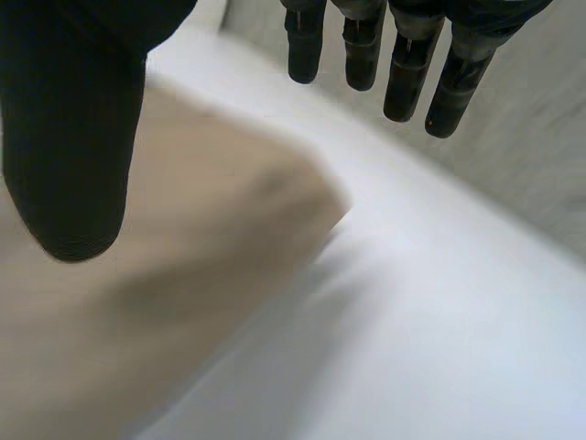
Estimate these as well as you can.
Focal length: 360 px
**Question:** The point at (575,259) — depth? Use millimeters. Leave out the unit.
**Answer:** 437

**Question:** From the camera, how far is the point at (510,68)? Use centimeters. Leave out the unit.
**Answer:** 51

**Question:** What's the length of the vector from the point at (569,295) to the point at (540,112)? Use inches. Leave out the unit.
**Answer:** 12

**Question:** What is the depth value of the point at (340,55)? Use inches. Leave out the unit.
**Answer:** 27

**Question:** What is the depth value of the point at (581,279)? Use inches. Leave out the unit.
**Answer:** 15

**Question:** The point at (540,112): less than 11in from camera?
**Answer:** no

